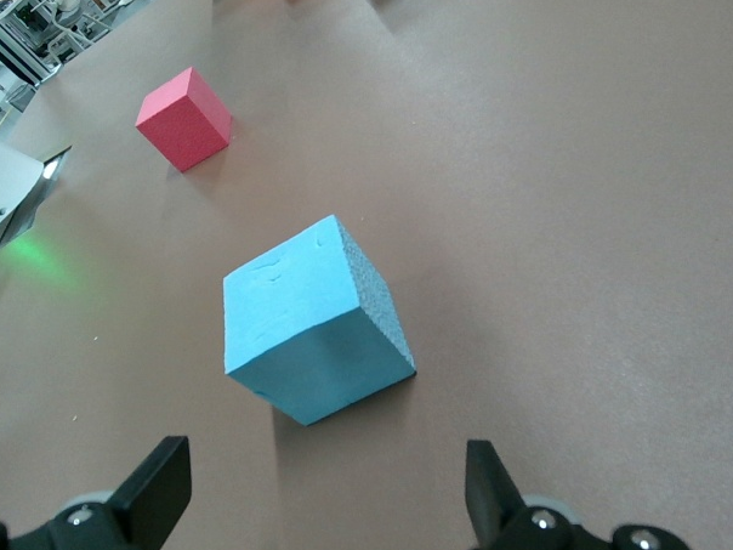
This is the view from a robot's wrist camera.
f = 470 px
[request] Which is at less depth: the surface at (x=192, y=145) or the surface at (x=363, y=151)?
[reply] In the depth comparison of the surface at (x=192, y=145) and the surface at (x=363, y=151), the closer one is the surface at (x=363, y=151).
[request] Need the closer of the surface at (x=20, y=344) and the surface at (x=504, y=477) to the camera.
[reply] Looking at the surface at (x=20, y=344) and the surface at (x=504, y=477), what sits nearer the lens is the surface at (x=504, y=477).
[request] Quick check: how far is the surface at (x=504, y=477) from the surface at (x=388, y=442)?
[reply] The distance separating the surface at (x=504, y=477) and the surface at (x=388, y=442) is roughly 90 millimetres.
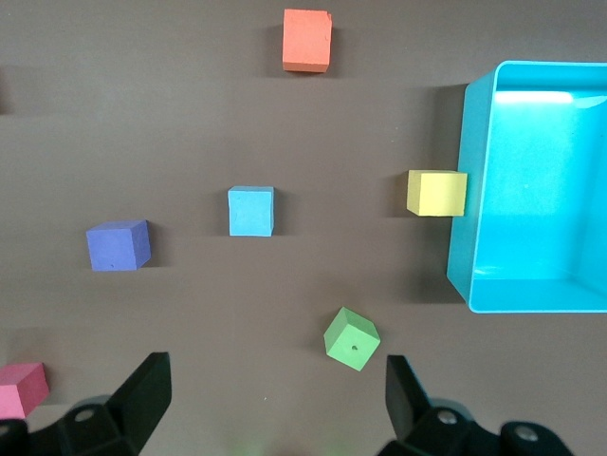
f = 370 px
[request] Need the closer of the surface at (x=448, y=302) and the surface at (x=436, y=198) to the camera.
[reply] Looking at the surface at (x=448, y=302) and the surface at (x=436, y=198), what sits nearer the lens is the surface at (x=436, y=198).
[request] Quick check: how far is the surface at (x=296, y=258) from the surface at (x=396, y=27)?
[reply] The distance separating the surface at (x=296, y=258) and the surface at (x=396, y=27) is roughly 365 millimetres.
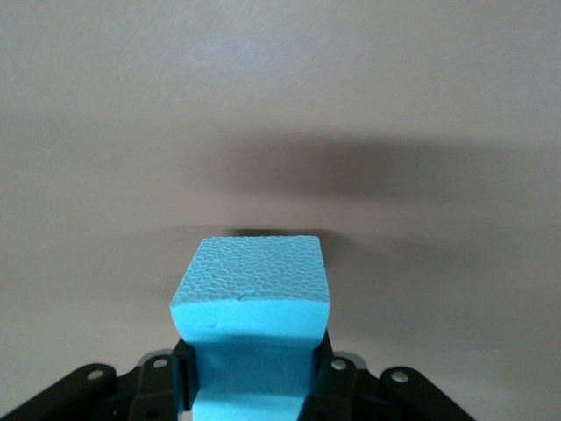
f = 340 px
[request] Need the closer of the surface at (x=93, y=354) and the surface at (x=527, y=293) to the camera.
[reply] Looking at the surface at (x=93, y=354) and the surface at (x=527, y=293), what sits nearer the lens is the surface at (x=527, y=293).
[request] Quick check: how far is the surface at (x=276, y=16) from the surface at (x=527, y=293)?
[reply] The distance separating the surface at (x=276, y=16) and the surface at (x=527, y=293) is roughly 216 millimetres.
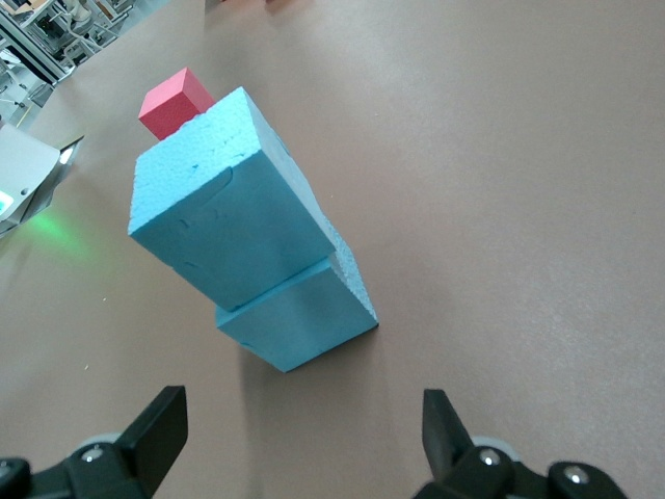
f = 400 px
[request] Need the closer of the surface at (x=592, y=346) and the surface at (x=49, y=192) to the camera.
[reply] Looking at the surface at (x=592, y=346) and the surface at (x=49, y=192), what sits nearer the lens is the surface at (x=592, y=346).
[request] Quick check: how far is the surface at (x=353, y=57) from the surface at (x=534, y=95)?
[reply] The distance separating the surface at (x=353, y=57) and the surface at (x=534, y=95) is roughly 214 millimetres.
